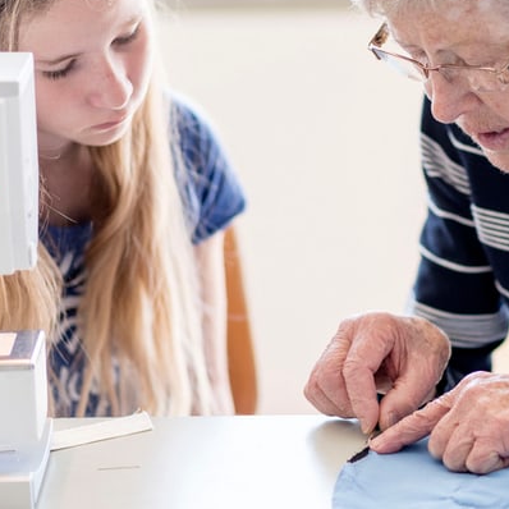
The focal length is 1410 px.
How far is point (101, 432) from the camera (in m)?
1.44
